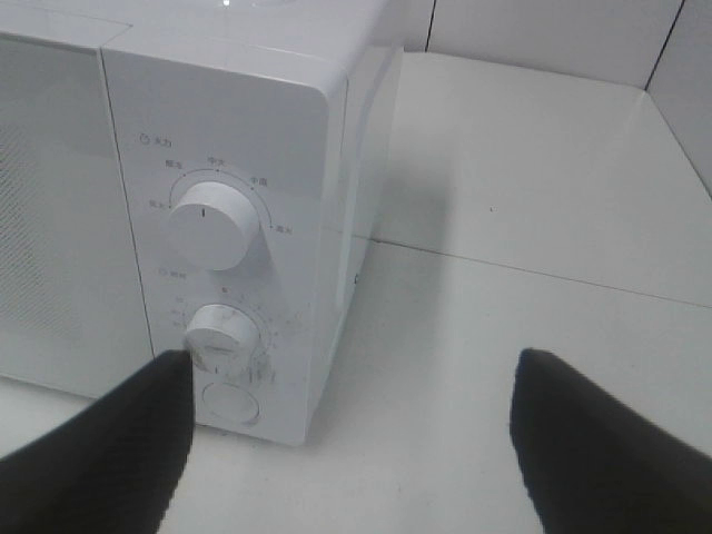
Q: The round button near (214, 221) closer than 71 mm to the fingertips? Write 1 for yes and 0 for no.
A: 0
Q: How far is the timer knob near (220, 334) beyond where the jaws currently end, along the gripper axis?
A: 14.5 cm
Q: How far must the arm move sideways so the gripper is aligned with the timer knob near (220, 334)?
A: left 6.5 cm
